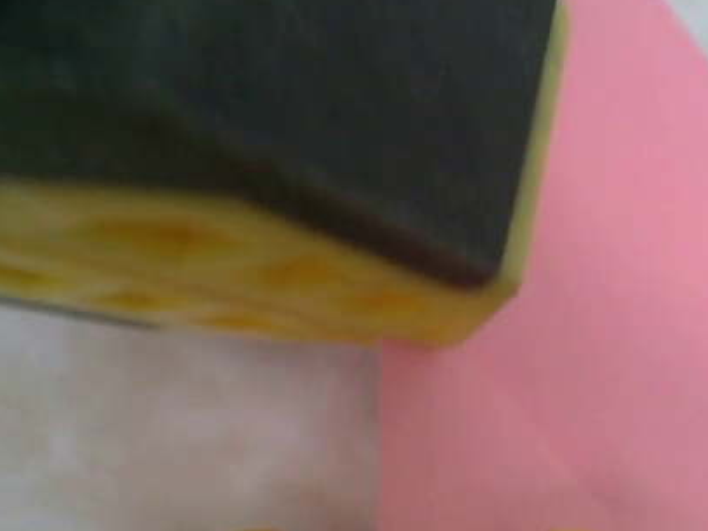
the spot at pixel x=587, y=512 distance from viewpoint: 13.4 cm
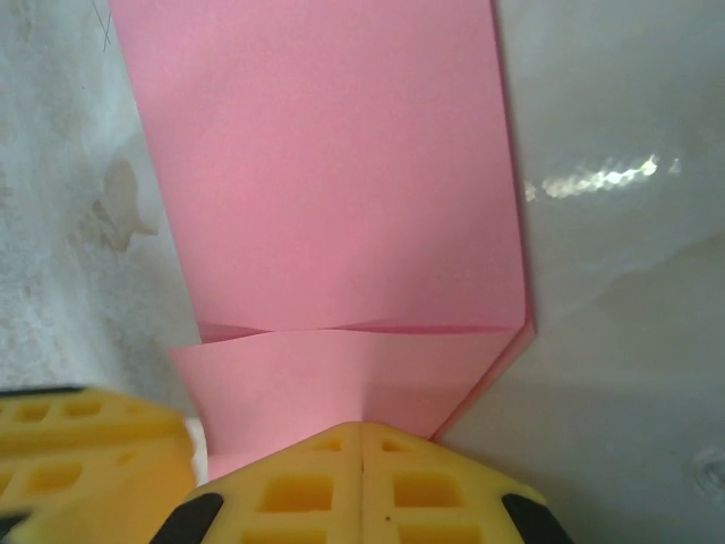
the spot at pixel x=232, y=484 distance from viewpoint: 6.6 cm
